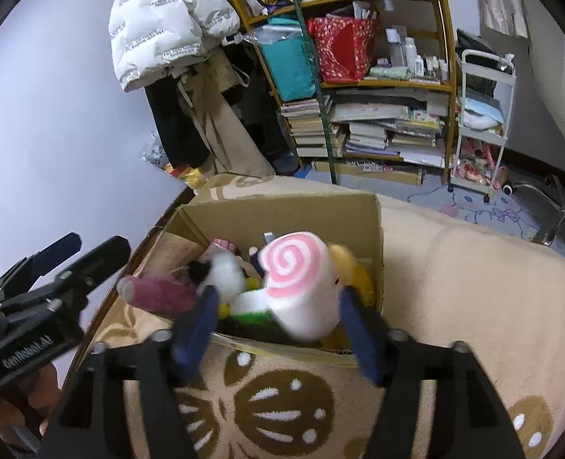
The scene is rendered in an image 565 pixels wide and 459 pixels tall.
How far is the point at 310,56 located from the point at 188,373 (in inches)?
33.02

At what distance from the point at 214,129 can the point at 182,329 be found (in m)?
1.023

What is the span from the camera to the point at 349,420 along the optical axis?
17.2cm

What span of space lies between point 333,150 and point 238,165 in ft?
1.493

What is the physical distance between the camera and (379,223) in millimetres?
181

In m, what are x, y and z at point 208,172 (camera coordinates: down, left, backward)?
(-0.276, 0.354, -1.053)

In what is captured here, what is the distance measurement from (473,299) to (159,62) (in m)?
0.865

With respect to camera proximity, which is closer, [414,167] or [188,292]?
[188,292]

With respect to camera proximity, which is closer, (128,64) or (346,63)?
(128,64)

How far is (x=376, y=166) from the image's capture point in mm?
925

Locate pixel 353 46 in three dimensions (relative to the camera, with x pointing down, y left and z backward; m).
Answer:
(-0.598, -0.234, -0.553)

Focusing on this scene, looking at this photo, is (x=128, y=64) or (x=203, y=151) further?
(x=203, y=151)

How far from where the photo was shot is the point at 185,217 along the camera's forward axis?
0.295 meters

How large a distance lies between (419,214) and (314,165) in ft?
2.736

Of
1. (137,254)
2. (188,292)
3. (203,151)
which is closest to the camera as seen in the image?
(188,292)

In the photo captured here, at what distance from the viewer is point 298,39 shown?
562mm

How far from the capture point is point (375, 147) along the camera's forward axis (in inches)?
33.75

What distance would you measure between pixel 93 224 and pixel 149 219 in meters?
0.330

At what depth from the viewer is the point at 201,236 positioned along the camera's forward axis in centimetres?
32.5

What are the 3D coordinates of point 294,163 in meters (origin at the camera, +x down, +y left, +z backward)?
(-0.343, -0.064, -1.166)

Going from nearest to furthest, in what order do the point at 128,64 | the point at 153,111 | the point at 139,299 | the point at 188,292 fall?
1. the point at 139,299
2. the point at 188,292
3. the point at 128,64
4. the point at 153,111

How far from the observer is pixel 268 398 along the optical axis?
0.691ft

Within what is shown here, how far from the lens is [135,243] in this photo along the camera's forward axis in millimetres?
1078
